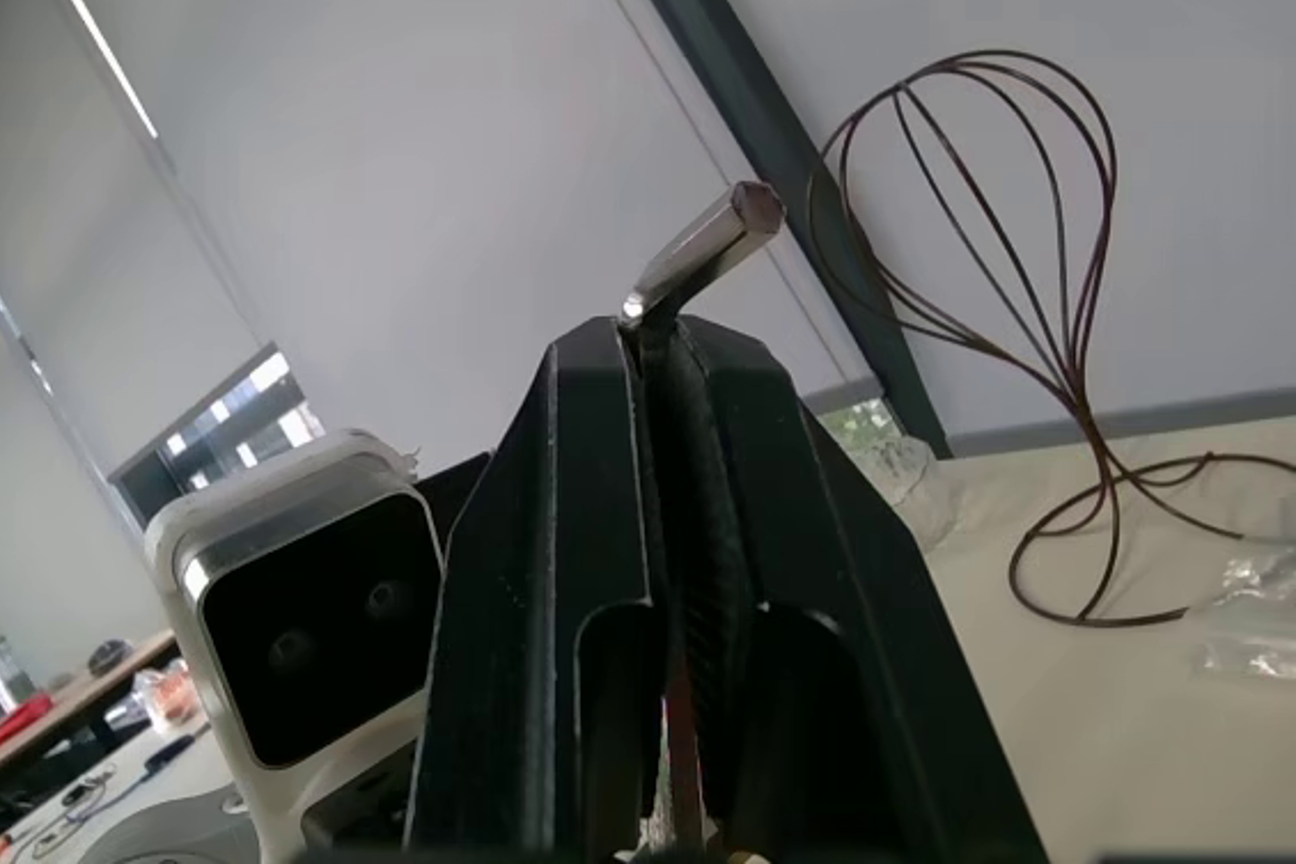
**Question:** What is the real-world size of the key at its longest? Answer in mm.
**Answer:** 19 millimeters

